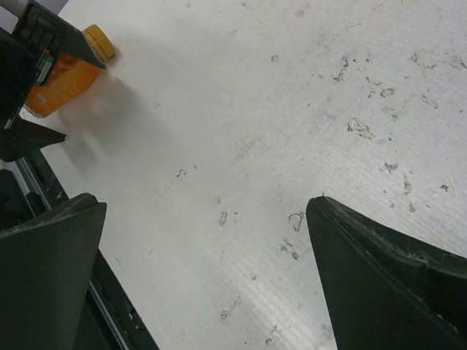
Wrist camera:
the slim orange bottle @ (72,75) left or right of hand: left
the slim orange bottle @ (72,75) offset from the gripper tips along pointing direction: 24 centimeters
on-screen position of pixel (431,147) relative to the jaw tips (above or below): above
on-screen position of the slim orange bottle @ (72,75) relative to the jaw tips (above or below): above
